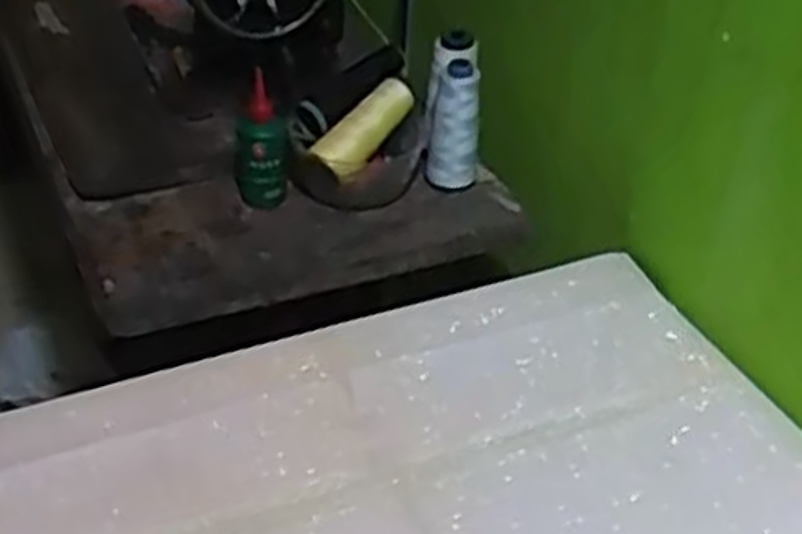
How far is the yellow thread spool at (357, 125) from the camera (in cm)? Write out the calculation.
Endpoints: (325, 167), (411, 90)
Real span ≈ 10.3 cm
Apparent span = √((411 - 325)² + (167 - 90)²) = 115 px
Focal length ≈ 1040 px
Distance from the camera = focal length × real span / apparent span = 1040 × 10.3 / 115 = 93.1 cm
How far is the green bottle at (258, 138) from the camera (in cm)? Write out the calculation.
Endpoints: (258, 67), (258, 210)
Real span ≈ 12.5 cm
Apparent span = 210 - 67 = 143 px
Distance from the camera = focal length × real span / apparent span = 1040 × 12.5 / 143 = 90.9 cm
